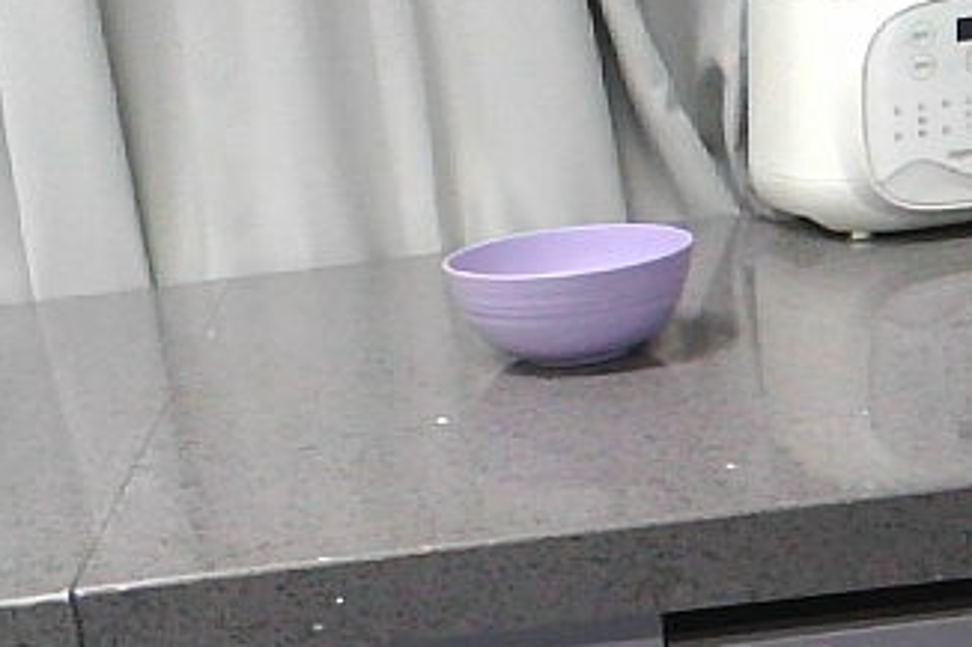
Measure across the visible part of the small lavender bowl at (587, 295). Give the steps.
Real size: about 11.5 cm
Edges: (457, 305), (680, 288)
Size in the image = sqrt((680 - 457)^2 + (305 - 288)^2) = 224 px
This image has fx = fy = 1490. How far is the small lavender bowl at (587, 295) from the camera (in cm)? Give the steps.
Depth = focal length * real size / size in the image = 1490 * 11.5 / 224 = 76.5 cm
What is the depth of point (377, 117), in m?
1.168
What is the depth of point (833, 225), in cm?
102.2
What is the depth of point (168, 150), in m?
1.172
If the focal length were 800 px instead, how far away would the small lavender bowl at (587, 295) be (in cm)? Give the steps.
Depth = focal length * real size / size in the image = 800 * 11.5 / 224 = 41.1 cm
